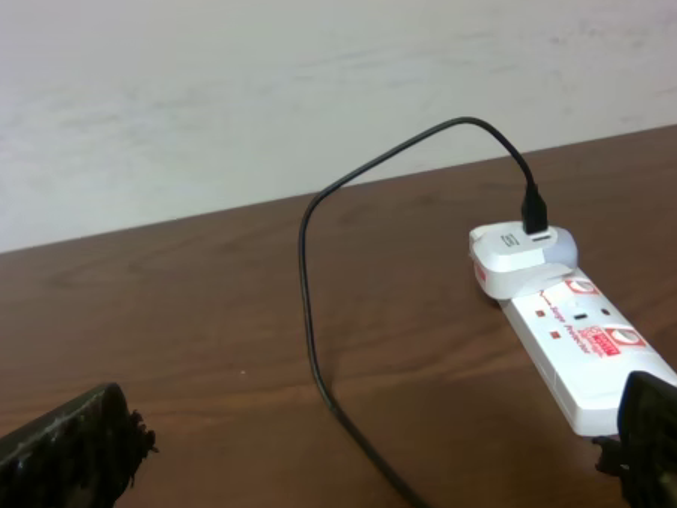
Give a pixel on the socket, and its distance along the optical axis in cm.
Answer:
(577, 347), 29.1 cm

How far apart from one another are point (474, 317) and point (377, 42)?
34.2cm

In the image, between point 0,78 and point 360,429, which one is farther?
point 0,78

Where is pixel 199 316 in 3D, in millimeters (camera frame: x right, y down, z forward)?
(-124, 56, 444)

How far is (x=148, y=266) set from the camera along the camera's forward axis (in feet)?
1.790

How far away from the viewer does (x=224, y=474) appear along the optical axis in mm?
294

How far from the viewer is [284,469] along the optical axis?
28.9 cm

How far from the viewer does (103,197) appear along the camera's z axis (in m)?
0.616

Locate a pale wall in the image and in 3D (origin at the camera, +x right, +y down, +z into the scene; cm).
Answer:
(265,85), at (-8.3, -19.3, 55.8)

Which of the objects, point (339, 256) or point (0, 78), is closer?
point (339, 256)

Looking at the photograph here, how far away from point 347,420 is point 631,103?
0.557m

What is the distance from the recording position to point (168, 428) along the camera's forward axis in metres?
0.336

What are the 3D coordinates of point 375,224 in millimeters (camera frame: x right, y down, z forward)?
(42, -32, 529)

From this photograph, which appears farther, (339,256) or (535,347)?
(339,256)

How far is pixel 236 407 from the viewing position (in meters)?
0.339

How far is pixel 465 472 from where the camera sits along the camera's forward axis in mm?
263

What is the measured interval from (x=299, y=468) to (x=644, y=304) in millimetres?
272

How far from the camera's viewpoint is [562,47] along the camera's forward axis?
55.7 cm

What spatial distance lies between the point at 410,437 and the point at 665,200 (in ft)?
1.201
